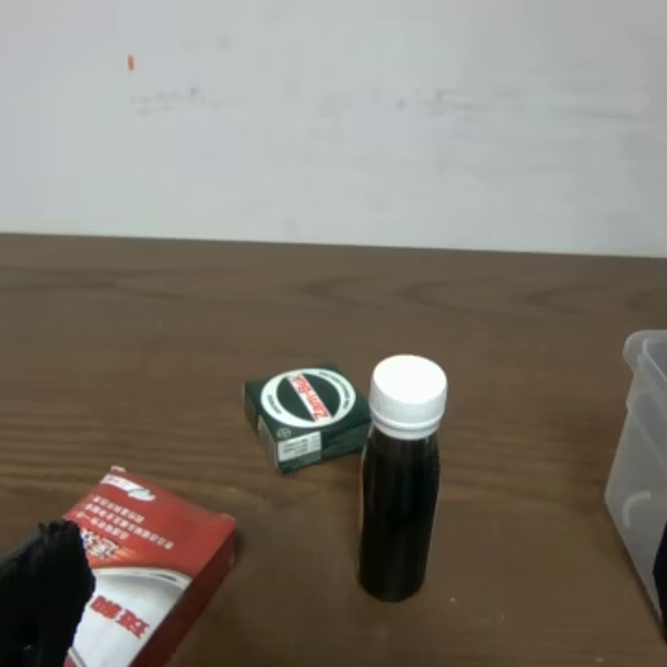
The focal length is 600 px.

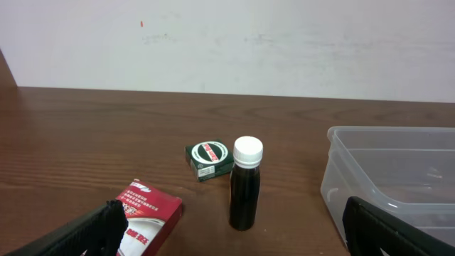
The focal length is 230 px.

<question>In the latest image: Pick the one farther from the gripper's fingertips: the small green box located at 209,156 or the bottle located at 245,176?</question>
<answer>The small green box</answer>
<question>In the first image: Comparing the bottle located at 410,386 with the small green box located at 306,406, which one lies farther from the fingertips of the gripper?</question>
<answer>The small green box</answer>
